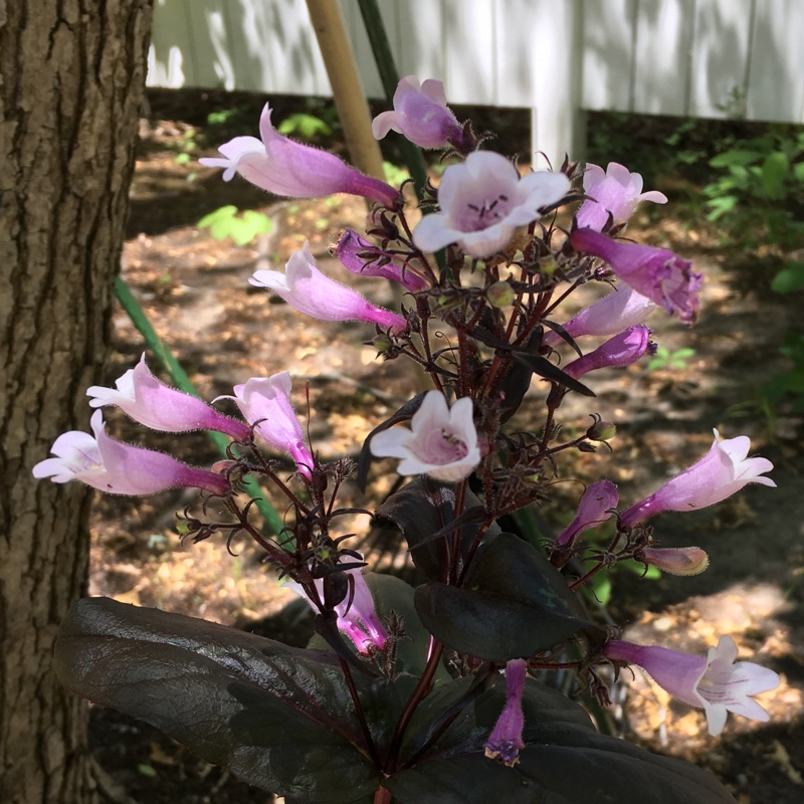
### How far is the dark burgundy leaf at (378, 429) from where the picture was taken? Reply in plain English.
Estimated at 24.5 cm.

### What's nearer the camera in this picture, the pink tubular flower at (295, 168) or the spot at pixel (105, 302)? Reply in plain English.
The pink tubular flower at (295, 168) is closer to the camera.

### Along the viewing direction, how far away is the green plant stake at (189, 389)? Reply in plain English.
Close to 40.4 cm.

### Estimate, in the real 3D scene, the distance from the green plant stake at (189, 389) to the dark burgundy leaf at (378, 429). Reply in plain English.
My estimate is 16.9 cm.

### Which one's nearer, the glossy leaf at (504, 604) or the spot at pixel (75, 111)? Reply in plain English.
That's the glossy leaf at (504, 604).

